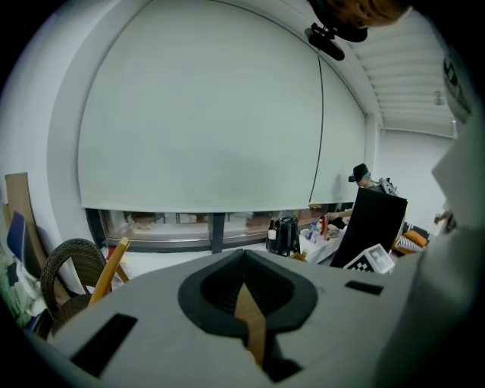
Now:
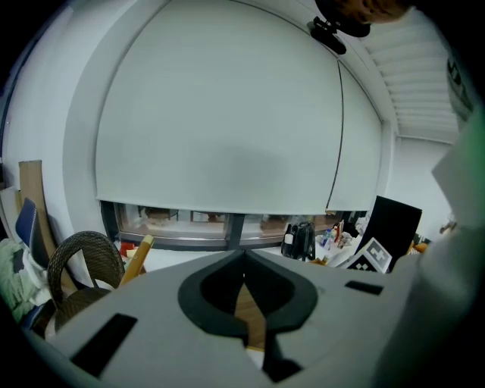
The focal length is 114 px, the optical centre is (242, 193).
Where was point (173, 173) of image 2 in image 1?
[150, 177]
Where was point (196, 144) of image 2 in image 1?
[171, 147]
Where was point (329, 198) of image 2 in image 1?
[311, 192]
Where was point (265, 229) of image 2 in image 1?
[251, 226]
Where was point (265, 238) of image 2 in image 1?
[251, 235]
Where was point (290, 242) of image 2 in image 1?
[273, 237]
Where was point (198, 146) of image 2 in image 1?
[173, 149]
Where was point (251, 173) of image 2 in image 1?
[228, 172]
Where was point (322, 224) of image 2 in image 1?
[308, 218]
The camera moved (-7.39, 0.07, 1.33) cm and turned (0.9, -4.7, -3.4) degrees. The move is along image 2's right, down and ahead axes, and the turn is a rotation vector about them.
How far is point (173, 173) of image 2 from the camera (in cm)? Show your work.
In image 1: (150, 177)
Lens distortion: too large to triangulate
Depth by eye ≈ 51.5 cm
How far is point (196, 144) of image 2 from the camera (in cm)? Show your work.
In image 1: (171, 147)
Lens distortion: too large to triangulate
Depth by eye ≈ 51.3 cm
